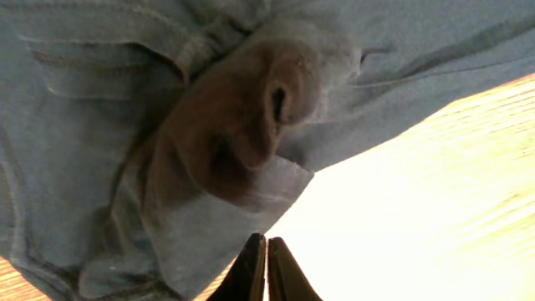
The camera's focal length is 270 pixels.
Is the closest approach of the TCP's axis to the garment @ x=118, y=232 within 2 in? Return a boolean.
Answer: false
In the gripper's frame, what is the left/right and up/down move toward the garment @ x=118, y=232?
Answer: The gripper should go 3.3 in to the left and 1.4 in down.
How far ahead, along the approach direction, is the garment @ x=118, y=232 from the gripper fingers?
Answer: 1.8 in in the pointing direction.
